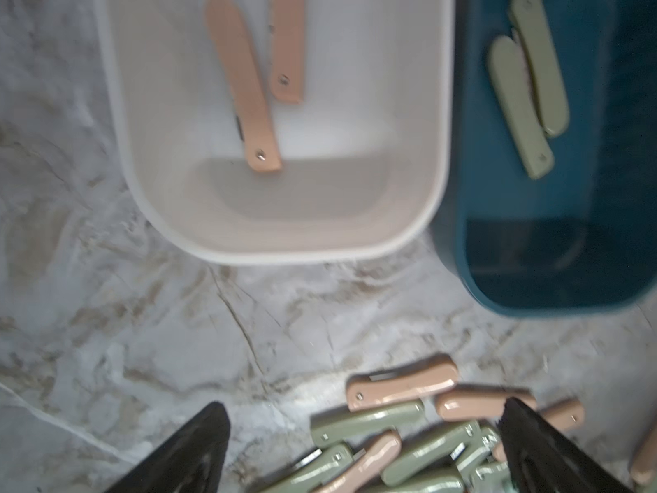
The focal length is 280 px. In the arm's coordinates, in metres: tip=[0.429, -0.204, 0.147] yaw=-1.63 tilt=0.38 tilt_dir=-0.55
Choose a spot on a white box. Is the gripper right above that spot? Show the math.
White box: at (444, 128)
Where the gripper would land: (334, 300)
Error right in the picture ~ 0.055 m
Error up in the picture ~ 0.105 m
Picture right, in the arm's axes = (cos(yaw), sin(yaw)) = (cos(-1.63), sin(-1.63)) = (-0.059, -0.998)
Picture up, in the arm's axes = (-sin(yaw), cos(yaw)) = (0.998, -0.059)
Move = error right * picture right + error up * picture up = 0.055 * (-0.059, -0.998) + 0.105 * (0.998, -0.059) = (0.102, -0.061) m
Target = tip + move = (0.429, -0.204) + (0.102, -0.061) = (0.531, -0.265) m
Length of the move = sqrt(0.102**2 + (-0.061)**2) = 0.119 m
Lined up (within 0.02 m)? 0.119 >= 0.02, so no
